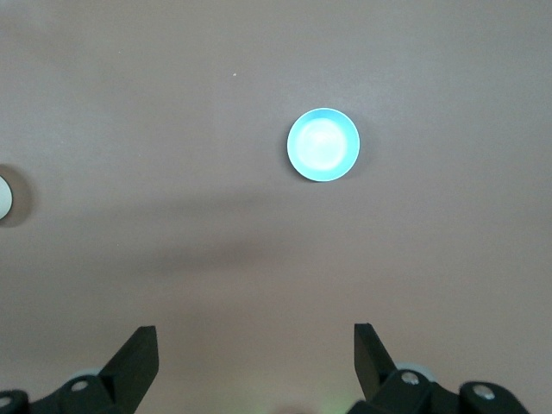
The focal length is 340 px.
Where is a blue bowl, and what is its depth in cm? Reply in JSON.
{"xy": [323, 145], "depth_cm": 59.0}
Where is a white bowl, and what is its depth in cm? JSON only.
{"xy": [4, 197], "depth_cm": 59.6}
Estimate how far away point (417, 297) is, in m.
0.637
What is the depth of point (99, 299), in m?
0.657
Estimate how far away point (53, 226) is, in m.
0.633
